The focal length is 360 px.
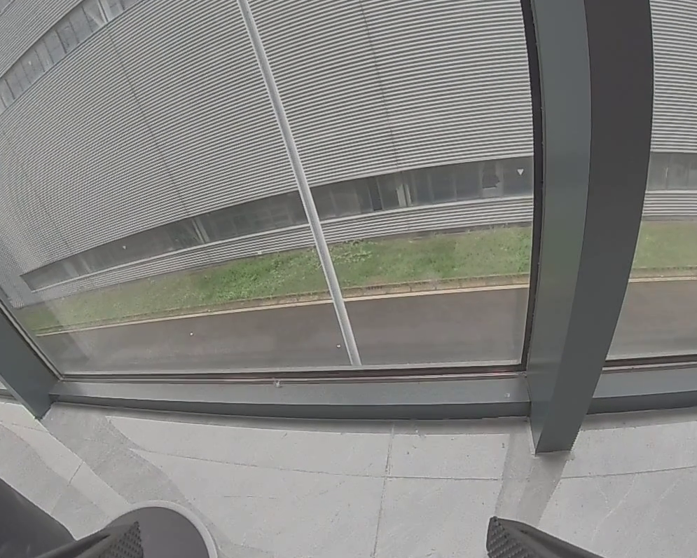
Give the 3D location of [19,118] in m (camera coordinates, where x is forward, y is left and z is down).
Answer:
(0.512, 0.613, -0.341)

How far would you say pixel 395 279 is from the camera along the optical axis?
60.8cm

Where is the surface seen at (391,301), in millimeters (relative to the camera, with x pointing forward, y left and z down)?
(631, -76, 37)

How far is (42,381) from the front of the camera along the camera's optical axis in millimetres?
917

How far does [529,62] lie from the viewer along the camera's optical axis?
0.398 m

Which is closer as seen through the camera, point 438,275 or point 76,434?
point 438,275

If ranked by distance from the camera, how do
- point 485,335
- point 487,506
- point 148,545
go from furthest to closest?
point 485,335 → point 487,506 → point 148,545

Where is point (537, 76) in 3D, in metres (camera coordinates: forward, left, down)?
(0.395, -0.229, -0.249)

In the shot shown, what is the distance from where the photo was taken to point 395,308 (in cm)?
63.8

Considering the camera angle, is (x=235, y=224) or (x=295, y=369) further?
(x=295, y=369)

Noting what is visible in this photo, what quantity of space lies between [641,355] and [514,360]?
0.851 feet

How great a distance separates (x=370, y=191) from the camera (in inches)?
21.00

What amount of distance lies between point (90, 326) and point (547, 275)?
102.4 centimetres

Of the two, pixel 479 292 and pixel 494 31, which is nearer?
pixel 494 31

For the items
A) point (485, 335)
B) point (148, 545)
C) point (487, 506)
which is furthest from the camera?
point (485, 335)

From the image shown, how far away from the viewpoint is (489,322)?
0.618m

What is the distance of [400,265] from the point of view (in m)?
0.591

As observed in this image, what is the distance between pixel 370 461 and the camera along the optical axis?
0.606 m

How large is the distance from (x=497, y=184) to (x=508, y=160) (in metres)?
0.036

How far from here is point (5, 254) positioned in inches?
28.20

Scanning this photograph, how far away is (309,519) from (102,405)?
2.470 feet

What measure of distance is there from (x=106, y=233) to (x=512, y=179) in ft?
2.382

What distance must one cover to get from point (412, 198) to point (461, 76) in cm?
17.8
